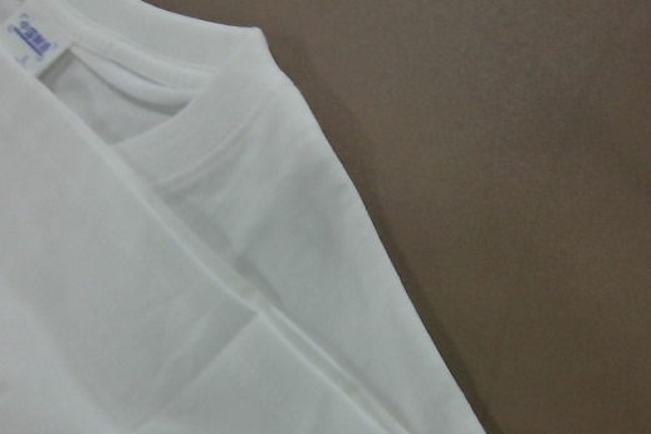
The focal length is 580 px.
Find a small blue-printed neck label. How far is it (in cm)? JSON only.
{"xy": [33, 40], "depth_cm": 23.3}
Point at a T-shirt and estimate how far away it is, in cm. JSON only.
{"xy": [226, 379], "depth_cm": 19.4}
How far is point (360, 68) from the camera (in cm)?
20.3
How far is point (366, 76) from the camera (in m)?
0.20
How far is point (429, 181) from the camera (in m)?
0.19
